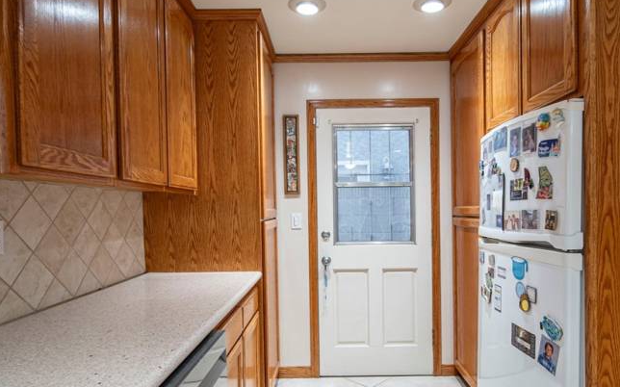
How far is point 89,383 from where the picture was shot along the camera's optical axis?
0.77m

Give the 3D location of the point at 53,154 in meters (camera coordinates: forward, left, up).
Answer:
(0.97, 0.63, 0.09)

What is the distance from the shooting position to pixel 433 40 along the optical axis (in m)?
2.41

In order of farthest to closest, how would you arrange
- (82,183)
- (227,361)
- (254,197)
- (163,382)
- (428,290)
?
(428,290)
(254,197)
(227,361)
(82,183)
(163,382)

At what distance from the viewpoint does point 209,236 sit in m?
2.03

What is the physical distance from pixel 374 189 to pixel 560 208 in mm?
1459

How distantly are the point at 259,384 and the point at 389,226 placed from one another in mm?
1322

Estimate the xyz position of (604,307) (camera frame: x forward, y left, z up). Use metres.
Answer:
(1.20, -1.00, -0.39)

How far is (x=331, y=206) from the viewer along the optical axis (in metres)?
2.62

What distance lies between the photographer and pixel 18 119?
2.87ft

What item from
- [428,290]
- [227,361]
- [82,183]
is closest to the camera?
[82,183]

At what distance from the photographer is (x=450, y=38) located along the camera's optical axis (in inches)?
93.6

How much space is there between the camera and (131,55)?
4.57ft

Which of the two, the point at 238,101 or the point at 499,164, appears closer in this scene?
the point at 499,164

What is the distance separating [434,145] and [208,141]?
151 cm

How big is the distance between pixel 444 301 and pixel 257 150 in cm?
165

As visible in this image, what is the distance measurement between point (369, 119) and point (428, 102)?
43 cm

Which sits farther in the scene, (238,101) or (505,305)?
(238,101)

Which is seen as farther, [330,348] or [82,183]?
[330,348]

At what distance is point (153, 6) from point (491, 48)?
1.65 metres

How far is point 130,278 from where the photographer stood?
74.7 inches

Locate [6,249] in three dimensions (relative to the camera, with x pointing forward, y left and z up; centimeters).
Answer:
(120, 93, -18)

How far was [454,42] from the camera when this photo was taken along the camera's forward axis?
2.43 m
